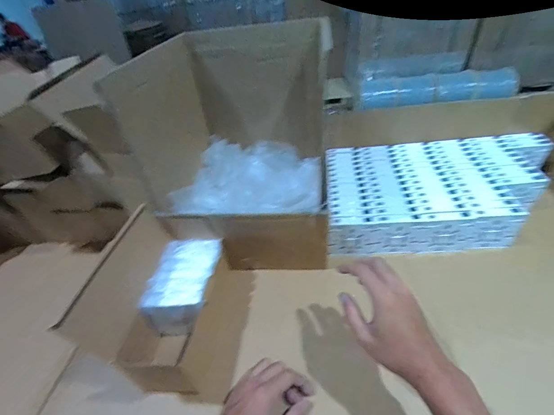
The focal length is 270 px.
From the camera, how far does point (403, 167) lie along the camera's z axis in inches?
24.82

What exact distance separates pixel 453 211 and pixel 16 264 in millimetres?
923

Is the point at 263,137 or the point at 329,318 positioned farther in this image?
the point at 263,137

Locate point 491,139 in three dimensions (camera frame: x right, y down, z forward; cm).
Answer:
(53.4, -17.1, 68.6)

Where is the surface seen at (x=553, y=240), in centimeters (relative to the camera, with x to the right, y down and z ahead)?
(54.7, 6.5, 54.3)

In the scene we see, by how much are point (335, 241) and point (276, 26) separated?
1.495ft

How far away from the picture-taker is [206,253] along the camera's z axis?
460mm

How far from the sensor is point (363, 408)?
0.373 metres

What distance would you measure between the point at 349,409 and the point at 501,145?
2.208 feet

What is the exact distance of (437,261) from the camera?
1.791 feet

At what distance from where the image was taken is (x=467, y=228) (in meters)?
0.508

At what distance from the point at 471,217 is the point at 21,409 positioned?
88.4 centimetres

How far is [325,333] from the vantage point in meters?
0.448

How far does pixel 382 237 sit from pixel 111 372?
19.87 inches

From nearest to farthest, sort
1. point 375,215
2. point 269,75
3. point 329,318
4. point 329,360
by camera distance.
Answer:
point 329,360
point 329,318
point 375,215
point 269,75

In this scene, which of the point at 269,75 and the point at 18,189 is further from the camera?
the point at 269,75

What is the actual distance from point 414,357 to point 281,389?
0.557 ft

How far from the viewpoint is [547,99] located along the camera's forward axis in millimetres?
642

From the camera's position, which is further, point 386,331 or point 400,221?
point 400,221

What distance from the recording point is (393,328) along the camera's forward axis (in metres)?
0.288

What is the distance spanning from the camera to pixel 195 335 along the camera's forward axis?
44.2 centimetres

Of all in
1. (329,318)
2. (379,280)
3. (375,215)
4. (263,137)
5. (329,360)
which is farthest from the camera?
(263,137)

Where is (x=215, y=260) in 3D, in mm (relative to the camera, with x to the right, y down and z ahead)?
(-102, 88, 455)
